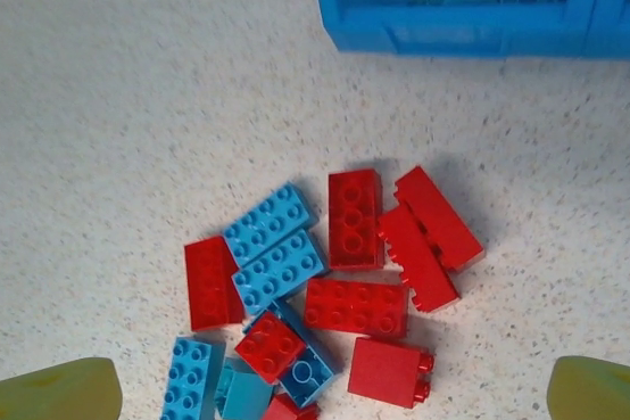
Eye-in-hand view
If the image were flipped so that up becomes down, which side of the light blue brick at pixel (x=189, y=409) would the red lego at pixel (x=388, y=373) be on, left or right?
right

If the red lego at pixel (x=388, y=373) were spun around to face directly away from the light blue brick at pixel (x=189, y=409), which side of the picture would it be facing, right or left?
right

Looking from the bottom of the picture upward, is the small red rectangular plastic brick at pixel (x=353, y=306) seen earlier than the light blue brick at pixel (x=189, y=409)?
no

